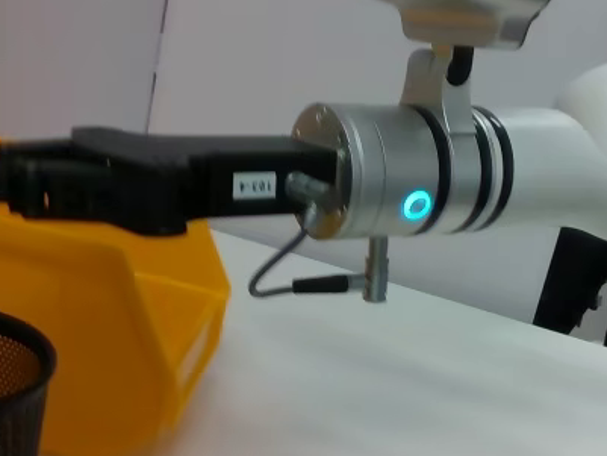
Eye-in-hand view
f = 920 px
1. How far does the camera sit from pixel 500,415?
24.3 inches.
2. Find the distance between pixel 489,271 and the camera.
33.7 inches.
3. Find the depth of pixel 311,14.
33.3 inches.
